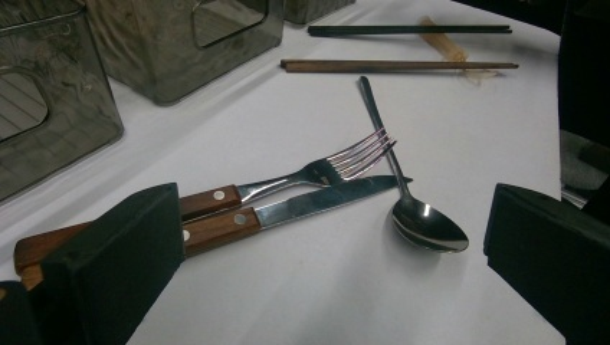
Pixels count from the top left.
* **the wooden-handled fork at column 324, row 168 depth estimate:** 20 centimetres
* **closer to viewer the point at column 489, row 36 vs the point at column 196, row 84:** the point at column 196, row 84
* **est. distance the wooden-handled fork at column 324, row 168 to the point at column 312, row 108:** 7 centimetres
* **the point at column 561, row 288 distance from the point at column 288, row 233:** 12 centimetres
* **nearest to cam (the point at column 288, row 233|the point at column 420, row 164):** the point at column 288, row 233
